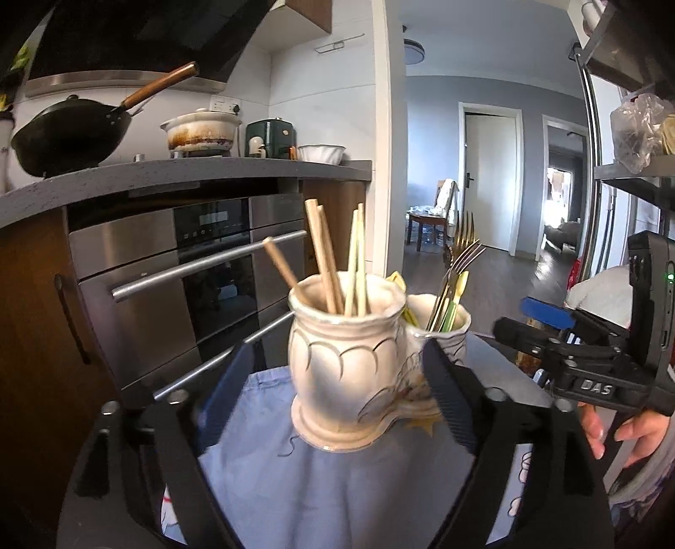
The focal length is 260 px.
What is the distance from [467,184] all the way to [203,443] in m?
3.96

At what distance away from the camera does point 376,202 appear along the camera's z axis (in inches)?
41.34

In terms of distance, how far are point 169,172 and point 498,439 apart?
480 millimetres

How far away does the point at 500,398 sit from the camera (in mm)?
66

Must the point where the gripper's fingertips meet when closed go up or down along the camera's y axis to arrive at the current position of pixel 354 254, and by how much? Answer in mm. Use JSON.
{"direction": "up", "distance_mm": 54}

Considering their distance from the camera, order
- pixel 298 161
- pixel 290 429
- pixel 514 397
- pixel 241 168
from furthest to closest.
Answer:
1. pixel 298 161
2. pixel 241 168
3. pixel 514 397
4. pixel 290 429

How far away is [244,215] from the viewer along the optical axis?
545 millimetres

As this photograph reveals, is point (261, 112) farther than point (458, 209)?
No

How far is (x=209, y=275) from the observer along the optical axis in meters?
0.49

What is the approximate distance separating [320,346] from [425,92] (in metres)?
4.01

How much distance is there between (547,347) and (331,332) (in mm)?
142

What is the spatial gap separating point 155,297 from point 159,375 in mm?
163

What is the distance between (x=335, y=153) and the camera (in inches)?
36.80

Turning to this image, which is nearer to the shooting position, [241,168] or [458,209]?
[241,168]

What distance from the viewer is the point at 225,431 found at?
208 millimetres

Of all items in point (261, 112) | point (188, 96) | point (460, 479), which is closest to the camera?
point (460, 479)

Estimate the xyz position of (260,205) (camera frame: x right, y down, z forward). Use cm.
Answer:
(-17.4, -16.8, 58.0)

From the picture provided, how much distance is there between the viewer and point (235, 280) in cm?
56.0

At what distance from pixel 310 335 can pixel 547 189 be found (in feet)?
12.69

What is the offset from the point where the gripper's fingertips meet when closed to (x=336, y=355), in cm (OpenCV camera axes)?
(0.1, 1.6, 3.3)

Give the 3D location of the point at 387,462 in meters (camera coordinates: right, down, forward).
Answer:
(0.049, 0.172, 0.194)

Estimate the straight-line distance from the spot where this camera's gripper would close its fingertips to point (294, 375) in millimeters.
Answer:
80

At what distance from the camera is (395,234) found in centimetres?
116.5

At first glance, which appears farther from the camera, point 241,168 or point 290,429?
point 241,168

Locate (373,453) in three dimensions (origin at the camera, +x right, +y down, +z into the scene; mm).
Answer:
(38, 168, 204)

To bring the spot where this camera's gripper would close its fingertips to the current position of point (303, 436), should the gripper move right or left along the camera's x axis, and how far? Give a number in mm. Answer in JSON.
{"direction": "left", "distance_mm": 28}

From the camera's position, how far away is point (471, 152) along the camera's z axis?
9.964 ft
